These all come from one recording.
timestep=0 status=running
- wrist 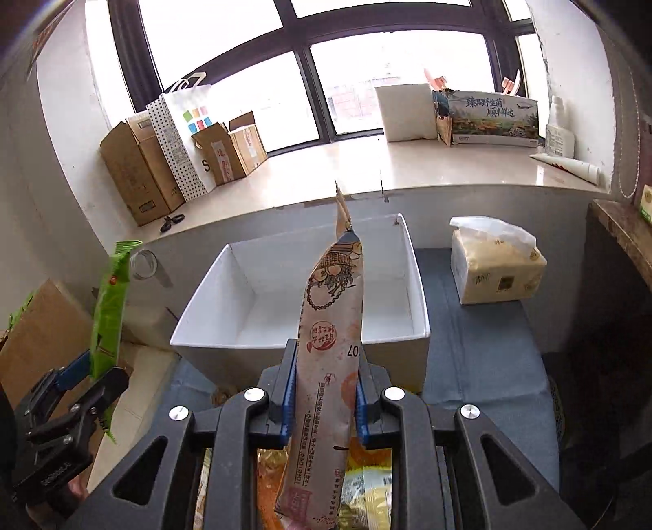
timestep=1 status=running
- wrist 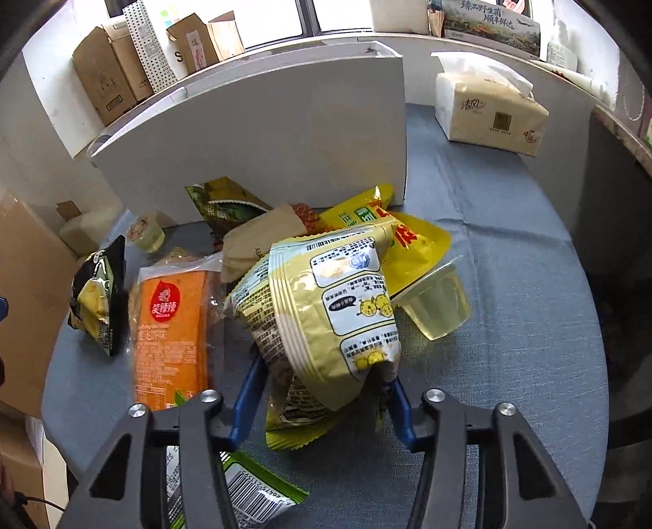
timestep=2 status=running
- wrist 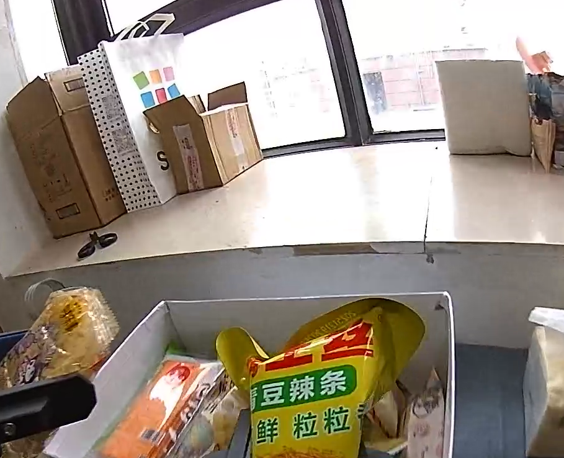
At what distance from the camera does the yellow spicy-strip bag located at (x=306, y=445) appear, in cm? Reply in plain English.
It's roughly 8.3 cm from the lens.
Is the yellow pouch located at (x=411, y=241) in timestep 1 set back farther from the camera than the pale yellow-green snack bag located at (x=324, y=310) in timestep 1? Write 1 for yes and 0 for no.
1
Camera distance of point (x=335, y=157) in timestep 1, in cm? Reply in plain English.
It's roughly 16.8 cm from the lens.
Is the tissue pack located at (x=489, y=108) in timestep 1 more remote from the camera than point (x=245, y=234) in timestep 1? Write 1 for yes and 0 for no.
1
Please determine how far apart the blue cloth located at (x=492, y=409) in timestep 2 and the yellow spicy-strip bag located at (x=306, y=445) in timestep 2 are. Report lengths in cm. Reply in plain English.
My estimate is 29.9 cm.
